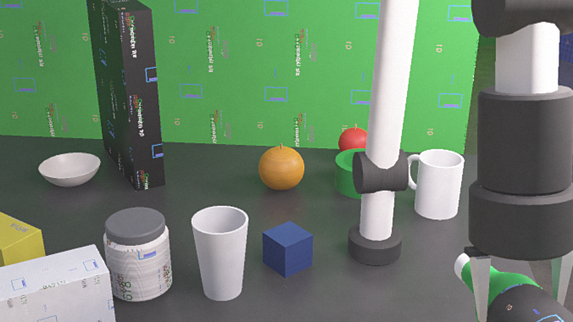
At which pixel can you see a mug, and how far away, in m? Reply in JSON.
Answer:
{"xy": [437, 183], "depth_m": 1.067}

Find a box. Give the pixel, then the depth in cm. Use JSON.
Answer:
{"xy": [126, 84], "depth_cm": 109.1}

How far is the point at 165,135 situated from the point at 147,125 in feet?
1.655

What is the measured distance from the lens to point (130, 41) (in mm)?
1067

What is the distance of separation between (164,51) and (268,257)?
73.8cm

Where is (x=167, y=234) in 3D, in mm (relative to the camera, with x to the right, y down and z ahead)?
(-154, 95, 892)

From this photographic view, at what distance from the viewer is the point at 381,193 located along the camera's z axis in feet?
3.079

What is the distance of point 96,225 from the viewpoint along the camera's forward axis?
3.511ft

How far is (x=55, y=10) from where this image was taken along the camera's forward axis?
5.016ft

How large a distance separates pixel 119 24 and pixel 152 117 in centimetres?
16.3

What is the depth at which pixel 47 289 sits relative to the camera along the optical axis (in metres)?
0.792

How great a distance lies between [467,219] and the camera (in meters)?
1.093

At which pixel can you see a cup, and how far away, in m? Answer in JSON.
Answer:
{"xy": [220, 250], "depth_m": 0.856}

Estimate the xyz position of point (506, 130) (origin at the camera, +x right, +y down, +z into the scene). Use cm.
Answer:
(16.2, -2.2, 50.7)

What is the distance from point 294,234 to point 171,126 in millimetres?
749

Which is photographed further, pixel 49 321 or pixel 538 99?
pixel 49 321

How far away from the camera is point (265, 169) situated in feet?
3.765

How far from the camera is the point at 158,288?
0.894 metres
